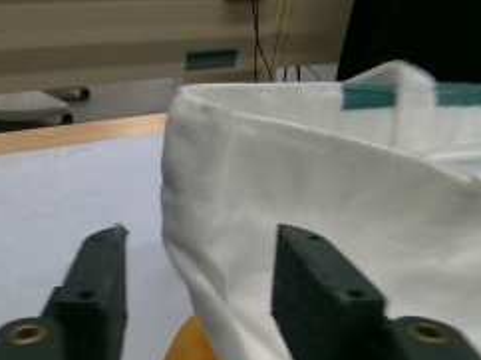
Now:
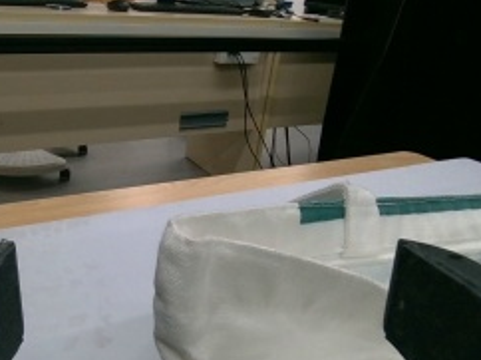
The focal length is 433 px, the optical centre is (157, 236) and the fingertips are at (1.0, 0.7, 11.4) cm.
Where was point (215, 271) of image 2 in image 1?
[236, 156]
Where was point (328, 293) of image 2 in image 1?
[372, 184]
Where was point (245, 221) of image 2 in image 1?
[275, 100]
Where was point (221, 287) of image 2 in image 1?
[243, 177]
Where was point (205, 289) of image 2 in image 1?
[224, 178]
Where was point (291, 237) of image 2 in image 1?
[329, 125]
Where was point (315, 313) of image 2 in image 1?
[352, 211]
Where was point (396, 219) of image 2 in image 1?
[454, 112]
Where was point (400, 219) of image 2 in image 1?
[459, 112]
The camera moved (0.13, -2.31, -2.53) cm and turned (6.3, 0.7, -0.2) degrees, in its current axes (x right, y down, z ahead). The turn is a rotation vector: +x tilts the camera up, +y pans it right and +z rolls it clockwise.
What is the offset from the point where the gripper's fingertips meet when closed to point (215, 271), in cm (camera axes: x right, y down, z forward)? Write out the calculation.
Match in image 1: (236, 156)
Lens distortion: small
With the camera's turn undone = (236, 156) rotated by (-6.3, -0.7, 0.2) degrees = (230, 205)
Parallax in y = 205 - 271 = -66 px
Pixels from centre = 205 - 236 = -31 px
Depth = (focal length * move down - pixels from centre * move ahead) / parallax = (433 * (-2.31) - (-31) * (-2.53)) / (-66) = (-1000.23 - 78.43) / (-66) = -1078.66 / (-66) = 16.3 cm
Right of the camera = (x - centre x) * depth / focal length = (215 - 157) * 16.3 / 433 = 2.2 cm
Down from the camera = (y - centre y) * depth / focal length = (271 - 236) * 16.3 / 433 = 1.3 cm
From the fingertips = (right, down, depth) - fingertips = (2.2, 1.3, 16.3) - (1.0, 0.7, 11.4) = (1.2, 0.6, 4.9) cm
Between the fingers? no
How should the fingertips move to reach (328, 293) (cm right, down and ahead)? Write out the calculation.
Match in image 1: (372, 184)
Lens distortion: small
With the camera's turn undone = (372, 184) rotated by (-6.3, -0.7, 0.2) degrees = (364, 233)
Parallax in y = 233 - 293 = -60 px
Pixels from centre = 233 - 236 = -3 px
Depth = (focal length * move down - pixels from centre * move ahead) / parallax = (433 * (-2.31) - (-3) * (-2.53)) / (-60) = (-1000.23 - 7.59) / (-60) = -1007.82 / (-60) = 16.8 cm
Right of the camera = (x - centre x) * depth / focal length = (328 - 157) * 16.8 / 433 = 6.6 cm
Down from the camera = (y - centre y) * depth / focal length = (293 - 236) * 16.8 / 433 = 2.2 cm
From the fingertips = (right, down, depth) - fingertips = (6.6, 2.2, 16.8) - (1.0, 0.7, 11.4) = (5.6, 1.5, 5.4) cm
Between the fingers? no
